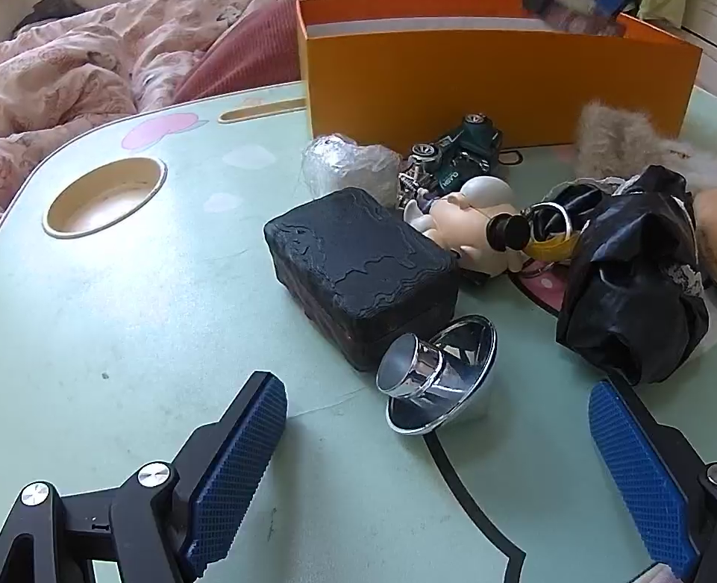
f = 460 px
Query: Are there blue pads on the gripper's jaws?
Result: Yes, both have blue pads.
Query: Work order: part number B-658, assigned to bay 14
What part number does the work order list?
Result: B-658
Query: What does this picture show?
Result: A gripper with two jaws reaches over a pale green table holding a dark box, a shiny metal object, a figurine, a black bag and other small items, with an orange box behind them and pink bedding in the background.
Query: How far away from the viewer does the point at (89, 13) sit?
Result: The point at (89, 13) sits about 66.9 centimeters away.
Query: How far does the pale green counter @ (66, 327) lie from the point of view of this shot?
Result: 15.7 centimeters from the camera.
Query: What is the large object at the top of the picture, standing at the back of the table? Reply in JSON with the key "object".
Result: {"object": "orange box"}
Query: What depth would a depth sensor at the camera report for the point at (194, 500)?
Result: Close to 7.3 centimeters.
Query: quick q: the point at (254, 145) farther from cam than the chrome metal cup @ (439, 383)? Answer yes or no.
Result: Yes
